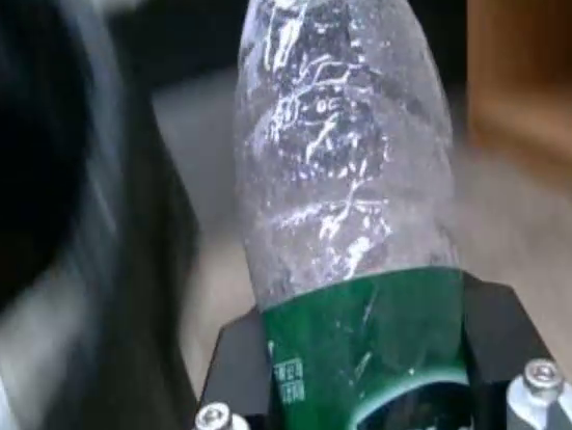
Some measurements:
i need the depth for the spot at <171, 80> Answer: 0.713m.
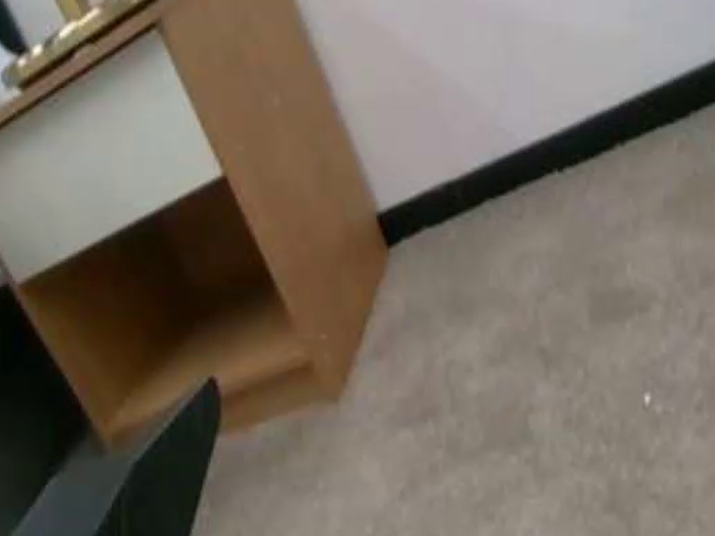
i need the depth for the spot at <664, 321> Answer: 0.669m.
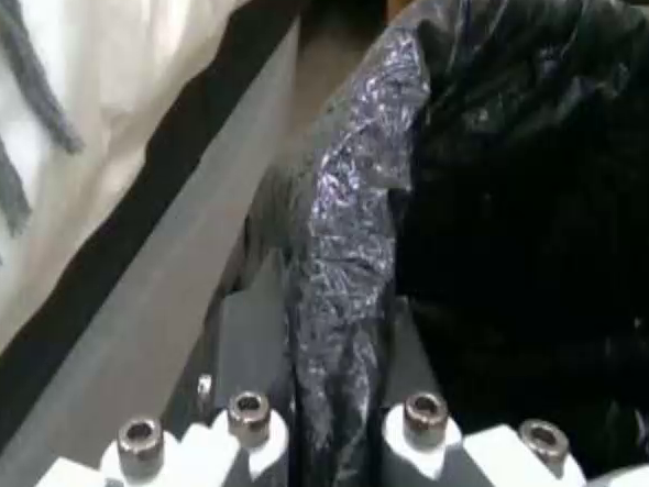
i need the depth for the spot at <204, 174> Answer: 0.638m.
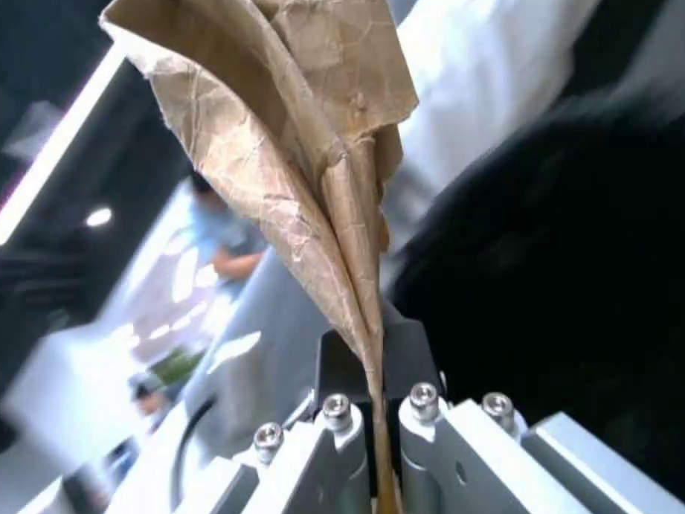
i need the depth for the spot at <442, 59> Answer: 0.571m.
